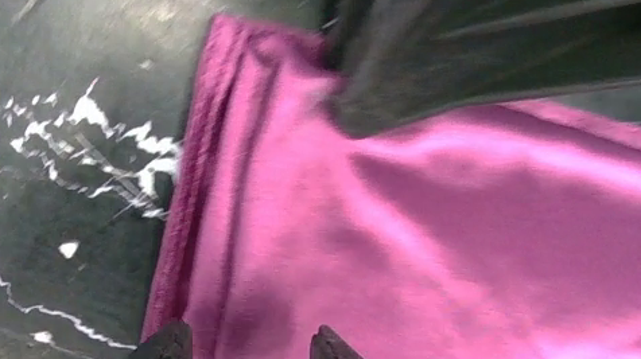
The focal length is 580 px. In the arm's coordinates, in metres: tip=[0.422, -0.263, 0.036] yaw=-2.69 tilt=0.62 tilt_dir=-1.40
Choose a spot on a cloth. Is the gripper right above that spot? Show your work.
Cloth: pixel (563, 266)
Where the gripper would land: (235, 304)
Gap right in the picture ≈ 0.101 m
Gap up in the picture ≈ 0.007 m
Picture right, in the arm's axes = (cos(yaw), sin(yaw)) = (cos(-2.69), sin(-2.69)) = (-0.900, -0.436)
Picture up, in the arm's axes = (-sin(yaw), cos(yaw)) = (0.436, -0.900)
Move = gap right * picture right + gap up * picture up = 0.101 * (-0.900, -0.436) + 0.007 * (0.436, -0.900) = (-0.088, -0.050) m
Goal = tip + move = (0.422, -0.263) + (-0.088, -0.050) = (0.334, -0.313) m
Length of the move = sqrt((-0.088)^2 + (-0.050)^2) = 0.101 m
Lined up (within 0.02 m)? 0.101 >= 0.02, so no
